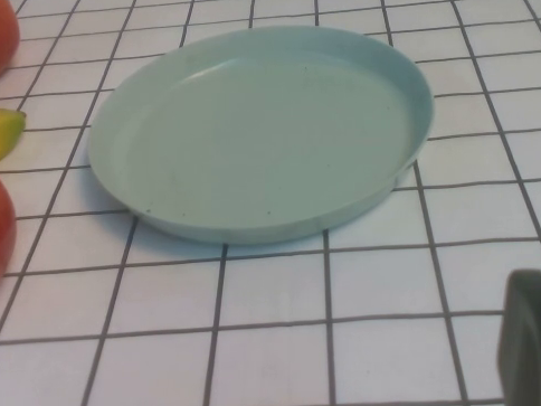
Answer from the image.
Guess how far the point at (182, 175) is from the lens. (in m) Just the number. 0.360
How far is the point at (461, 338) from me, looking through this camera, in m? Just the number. 0.268
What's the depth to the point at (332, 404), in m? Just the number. 0.253
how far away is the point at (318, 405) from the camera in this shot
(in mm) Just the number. 254
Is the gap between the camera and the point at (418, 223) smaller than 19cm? No
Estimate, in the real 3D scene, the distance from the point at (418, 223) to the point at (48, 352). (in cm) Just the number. 17.4
